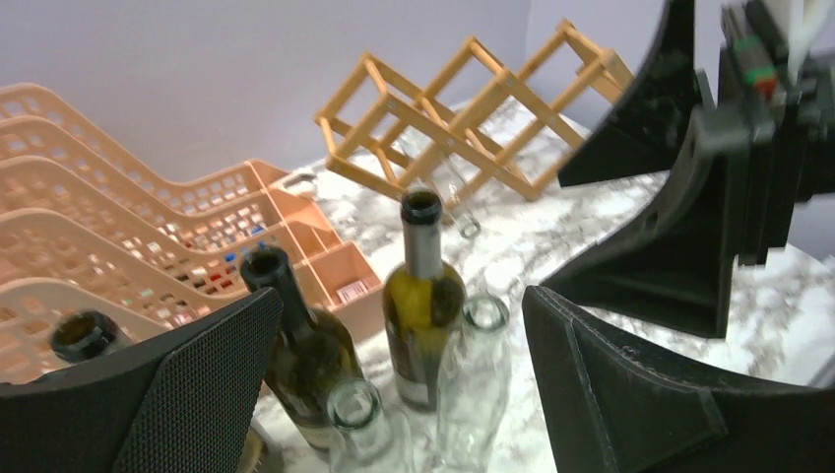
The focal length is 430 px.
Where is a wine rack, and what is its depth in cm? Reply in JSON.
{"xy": [413, 110], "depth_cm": 51.2}
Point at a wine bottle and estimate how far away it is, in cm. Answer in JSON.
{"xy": [424, 293], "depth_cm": 33.6}
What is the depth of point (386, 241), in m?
0.658
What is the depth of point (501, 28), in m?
0.872
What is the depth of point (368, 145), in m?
0.673
